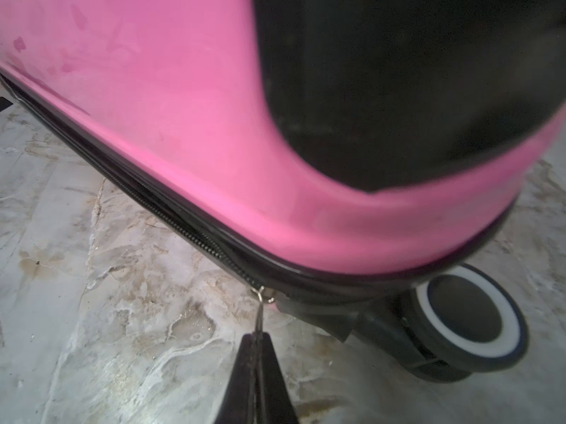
Which lies at a shorter distance from the camera: pixel (392,383) or pixel (224,289)?
Pixel (392,383)
Do you think pixel (283,383) or pixel (107,365) is closer to the camera?
Pixel (283,383)
Does the gap between the lens and pixel (296,374) exceed 30cm? Return a boolean.
False
What depth does the camera see pixel (324,401) at?
About 15.7cm
How far does pixel (67,381) lie from the point of view of this shot?
About 16.3cm
Give an estimate of the distance between pixel (392,383) and pixel (107,365).
About 20.3cm
